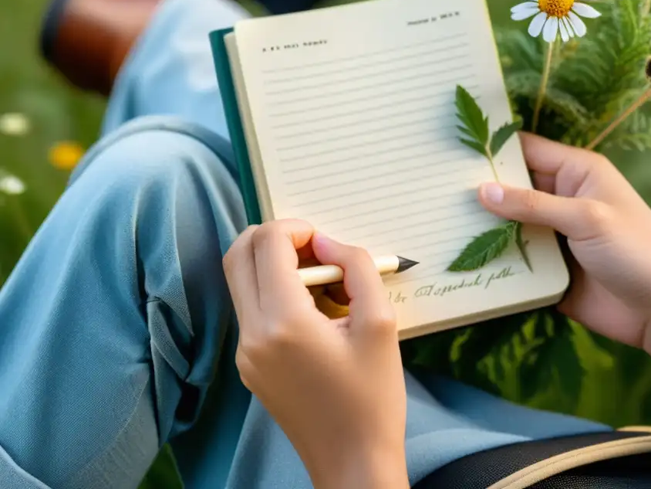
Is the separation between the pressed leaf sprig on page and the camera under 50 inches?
Yes
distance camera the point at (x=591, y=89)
~25.6 inches
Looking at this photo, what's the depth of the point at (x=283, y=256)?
~21.7 inches
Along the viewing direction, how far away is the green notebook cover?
~24.4 inches
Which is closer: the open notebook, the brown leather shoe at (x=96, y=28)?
The open notebook
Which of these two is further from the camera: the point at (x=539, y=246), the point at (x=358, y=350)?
The point at (x=539, y=246)
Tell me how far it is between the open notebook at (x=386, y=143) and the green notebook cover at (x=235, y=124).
~3.2 inches
